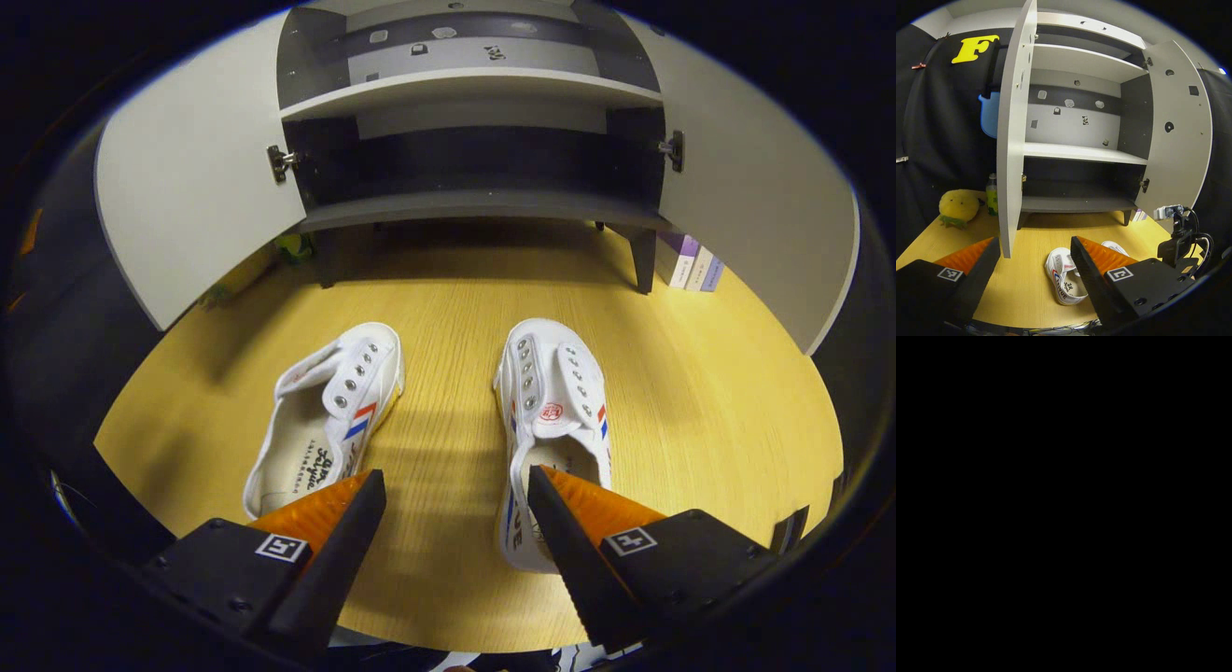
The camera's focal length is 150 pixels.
Q: Give the depth of the surface at x=1153, y=155 relative to the camera.
A: Around 0.485 metres.
Q: distance camera the green bottle located at x=991, y=196
A: Around 0.542 metres.
Q: I'm trying to tell which is farther from the camera, the yellow plush toy located at x=958, y=208 or the surface at x=988, y=75.
A: The surface at x=988, y=75.
